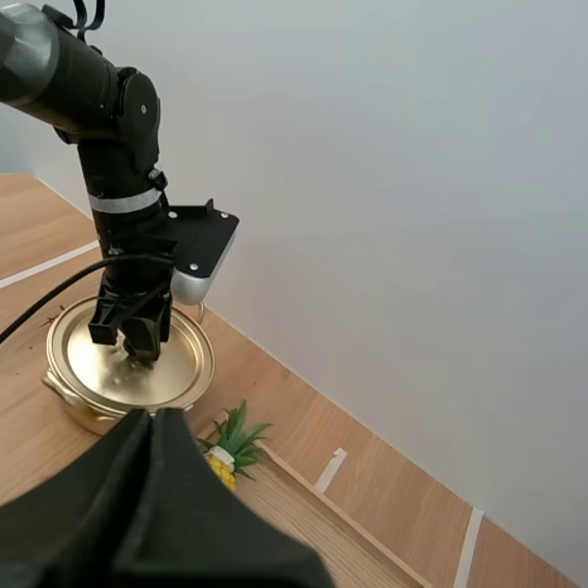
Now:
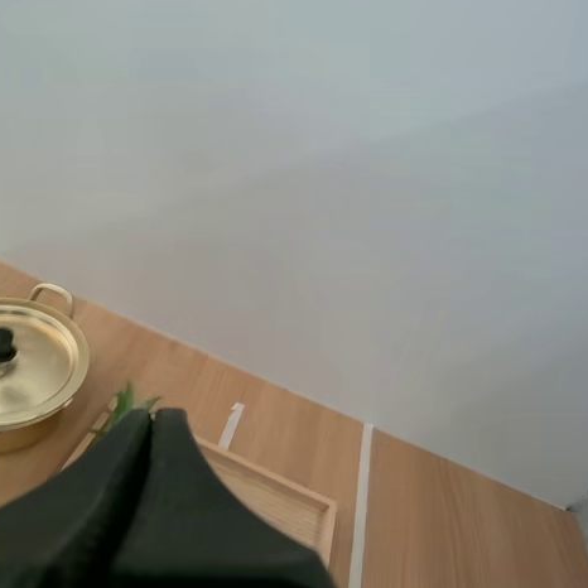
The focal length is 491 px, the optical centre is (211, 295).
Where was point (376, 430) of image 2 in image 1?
[486, 519]
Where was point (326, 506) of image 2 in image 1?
[419, 586]
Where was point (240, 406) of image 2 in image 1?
[342, 453]
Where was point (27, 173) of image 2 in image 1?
[186, 180]
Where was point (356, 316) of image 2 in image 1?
[493, 392]
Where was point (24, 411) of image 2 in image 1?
[146, 406]
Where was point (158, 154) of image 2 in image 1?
[320, 186]
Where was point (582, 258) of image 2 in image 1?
out of view
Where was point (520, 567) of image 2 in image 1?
out of view
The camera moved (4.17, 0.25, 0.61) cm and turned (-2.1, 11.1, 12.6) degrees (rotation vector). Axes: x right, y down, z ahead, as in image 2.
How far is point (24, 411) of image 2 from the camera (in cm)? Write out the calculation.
Match in image 1: (146, 406)
Lens distortion: small
Without the rotation = (146, 406) rotated by (2.1, -11.1, -12.6) degrees = (72, 414)
Disparity in x = 72 - 24 = 48 px
Pixels from centre = 72 - 211 = -139 px
Depth = (focal length * move right - pixels from centre * move ahead) / disparity = (491 * 4.17 - (-139) * 0.61) / 48 = (2047.47 - (-84.79)) / 48 = 2132.26 / 48 = 44.4 cm
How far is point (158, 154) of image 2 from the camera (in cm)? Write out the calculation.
Match in image 1: (320, 186)
Lens distortion: small
Without the rotation = (320, 186) rotated by (2.1, -11.1, -12.6) degrees = (197, 159)
Disparity in x = 197 - 158 = 39 px
Pixels from centre = 197 - 211 = -14 px
Depth = (focal length * move right - pixels from centre * move ahead) / disparity = (491 * 4.17 - (-14) * 0.61) / 39 = (2047.47 - (-8.54)) / 39 = 2056.01 / 39 = 52.7 cm
